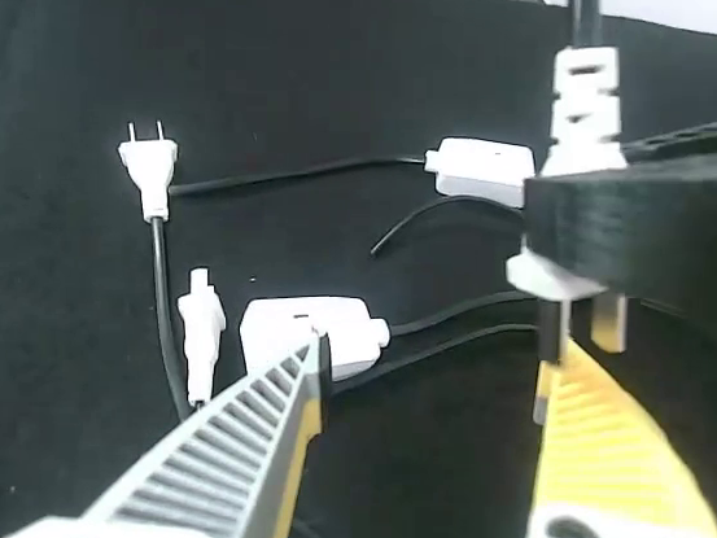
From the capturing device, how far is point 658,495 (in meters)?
0.083

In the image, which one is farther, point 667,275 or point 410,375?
point 410,375

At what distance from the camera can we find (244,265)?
0.801ft

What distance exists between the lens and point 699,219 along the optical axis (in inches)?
2.94

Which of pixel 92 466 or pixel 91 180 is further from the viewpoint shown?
pixel 91 180

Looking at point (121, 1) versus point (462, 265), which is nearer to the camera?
point (462, 265)

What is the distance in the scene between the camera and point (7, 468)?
18.1 centimetres

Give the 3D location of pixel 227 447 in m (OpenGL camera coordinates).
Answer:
(-0.020, -0.028, -0.092)

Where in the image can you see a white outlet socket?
(313, 331)

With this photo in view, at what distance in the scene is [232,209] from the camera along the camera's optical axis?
260mm

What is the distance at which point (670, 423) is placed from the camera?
0.247 meters

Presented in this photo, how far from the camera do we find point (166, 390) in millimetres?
206

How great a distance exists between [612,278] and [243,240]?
0.603 ft

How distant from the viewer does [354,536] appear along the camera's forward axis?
0.635ft

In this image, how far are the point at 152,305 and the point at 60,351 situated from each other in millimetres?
34

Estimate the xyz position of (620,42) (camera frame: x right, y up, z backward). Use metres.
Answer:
(0.200, 0.173, -0.441)

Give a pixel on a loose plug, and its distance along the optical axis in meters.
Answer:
(201,323), 0.206 meters

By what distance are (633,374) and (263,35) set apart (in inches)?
10.51

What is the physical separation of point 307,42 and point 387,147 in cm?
9.3
